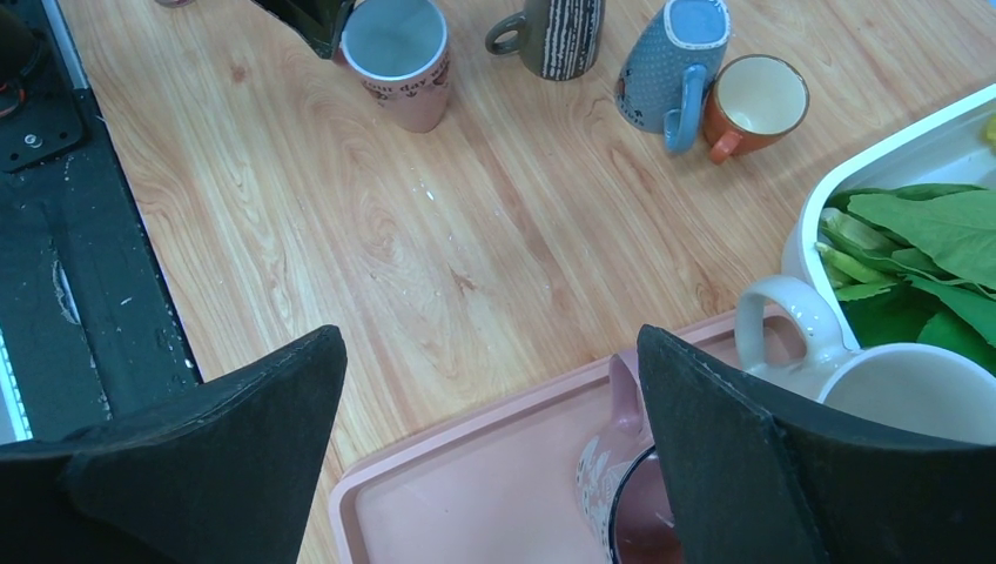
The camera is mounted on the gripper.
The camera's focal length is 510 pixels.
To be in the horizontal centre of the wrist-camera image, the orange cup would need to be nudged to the left.
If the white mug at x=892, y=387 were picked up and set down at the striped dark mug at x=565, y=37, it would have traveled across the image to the left.
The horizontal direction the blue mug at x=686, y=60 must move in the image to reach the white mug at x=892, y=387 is right.
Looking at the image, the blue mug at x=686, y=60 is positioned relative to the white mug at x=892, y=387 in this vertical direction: up.
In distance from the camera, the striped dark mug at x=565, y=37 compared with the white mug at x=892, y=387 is farther.
